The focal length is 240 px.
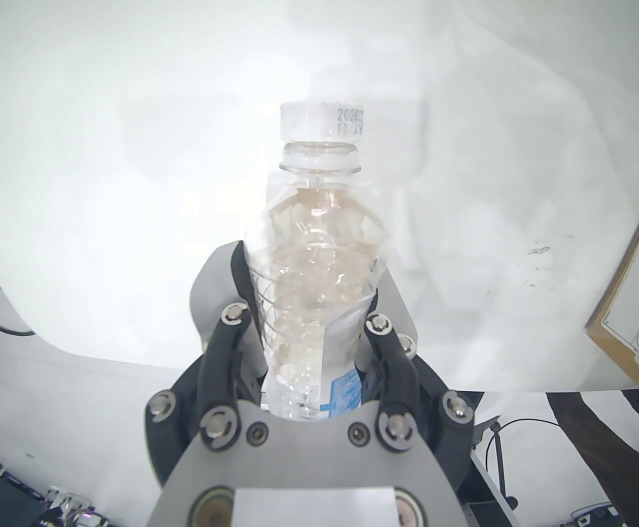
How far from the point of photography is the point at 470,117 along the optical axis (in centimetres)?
11.6

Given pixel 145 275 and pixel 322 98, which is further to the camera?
pixel 145 275

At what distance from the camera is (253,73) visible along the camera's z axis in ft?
0.388

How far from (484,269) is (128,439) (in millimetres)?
2010

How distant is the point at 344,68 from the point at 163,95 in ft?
0.322

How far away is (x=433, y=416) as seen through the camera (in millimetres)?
69

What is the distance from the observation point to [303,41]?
0.110m

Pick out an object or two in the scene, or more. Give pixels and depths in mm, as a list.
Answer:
- bottle (319, 234): 89 mm

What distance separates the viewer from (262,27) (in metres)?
0.108

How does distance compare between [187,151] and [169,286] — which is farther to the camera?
[169,286]

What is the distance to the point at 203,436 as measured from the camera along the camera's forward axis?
0.180 feet

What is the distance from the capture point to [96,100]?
0.415ft

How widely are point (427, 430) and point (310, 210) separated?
81 millimetres

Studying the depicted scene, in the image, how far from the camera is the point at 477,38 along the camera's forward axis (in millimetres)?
101

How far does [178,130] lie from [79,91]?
0.062 m

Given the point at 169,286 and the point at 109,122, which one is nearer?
the point at 109,122

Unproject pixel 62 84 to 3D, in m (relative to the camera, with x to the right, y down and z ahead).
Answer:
(-0.143, -0.105, 0.120)

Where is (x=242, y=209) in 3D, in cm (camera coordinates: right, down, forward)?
(-4.4, -3.7, 15.4)
